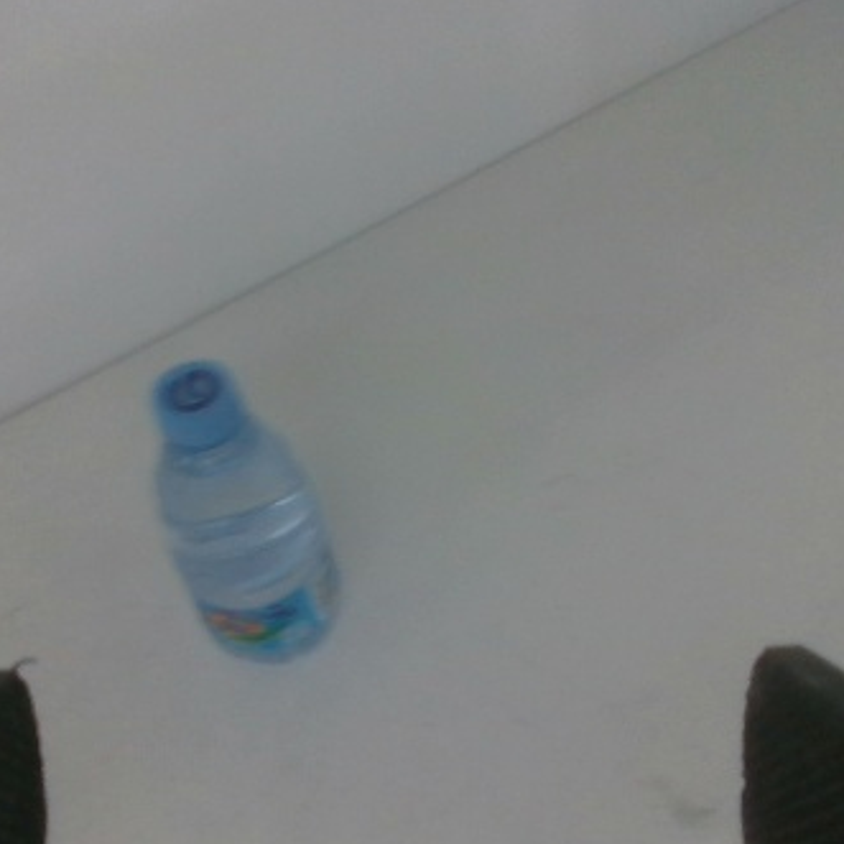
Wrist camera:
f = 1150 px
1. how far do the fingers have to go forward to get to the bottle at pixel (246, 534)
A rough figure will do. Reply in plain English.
294 mm in the pointing direction.
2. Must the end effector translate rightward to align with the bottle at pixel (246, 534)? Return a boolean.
false
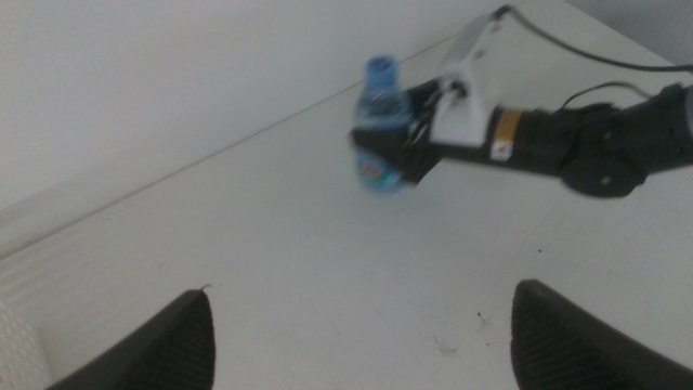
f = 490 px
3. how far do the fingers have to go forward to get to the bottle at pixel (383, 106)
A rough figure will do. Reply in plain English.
374 mm in the pointing direction.
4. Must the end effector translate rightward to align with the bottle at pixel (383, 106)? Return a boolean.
true
